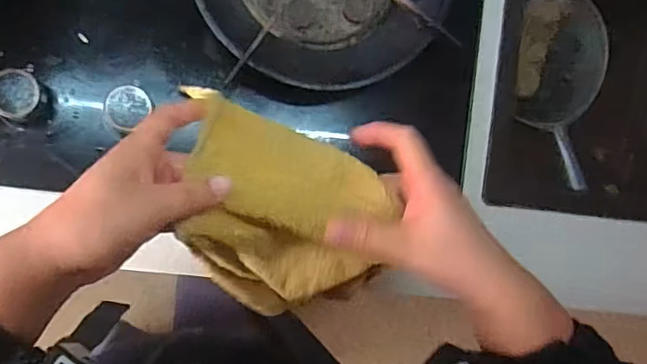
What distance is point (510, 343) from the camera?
13.36 inches

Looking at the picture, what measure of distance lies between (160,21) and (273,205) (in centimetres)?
24.2

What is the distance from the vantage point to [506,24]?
0.599 m

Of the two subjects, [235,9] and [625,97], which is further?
[625,97]

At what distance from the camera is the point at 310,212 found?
1.250 feet

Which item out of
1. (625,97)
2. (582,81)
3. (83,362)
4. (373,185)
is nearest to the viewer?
(83,362)

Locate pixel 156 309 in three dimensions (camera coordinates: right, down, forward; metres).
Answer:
(-0.369, 0.280, 1.200)

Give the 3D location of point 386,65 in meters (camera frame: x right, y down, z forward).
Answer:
(0.055, -0.102, 0.506)

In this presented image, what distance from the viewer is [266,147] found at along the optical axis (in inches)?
15.80

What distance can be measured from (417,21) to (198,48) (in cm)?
19.9

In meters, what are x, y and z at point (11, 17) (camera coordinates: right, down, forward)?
(-0.280, -0.146, 0.494)

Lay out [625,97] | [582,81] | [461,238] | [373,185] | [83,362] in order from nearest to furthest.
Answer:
[83,362]
[461,238]
[373,185]
[582,81]
[625,97]

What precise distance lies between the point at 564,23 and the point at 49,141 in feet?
2.125

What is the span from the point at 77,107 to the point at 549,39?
1.933ft

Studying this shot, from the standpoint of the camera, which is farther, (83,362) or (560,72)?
(560,72)

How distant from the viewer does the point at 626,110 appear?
88.9cm

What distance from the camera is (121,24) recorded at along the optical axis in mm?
508

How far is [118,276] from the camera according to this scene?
115.7cm

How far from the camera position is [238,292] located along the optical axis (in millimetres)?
509

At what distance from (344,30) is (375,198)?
20.0cm

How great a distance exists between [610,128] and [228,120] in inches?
28.00

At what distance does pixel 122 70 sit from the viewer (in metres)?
0.508

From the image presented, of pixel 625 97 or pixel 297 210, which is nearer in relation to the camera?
pixel 297 210
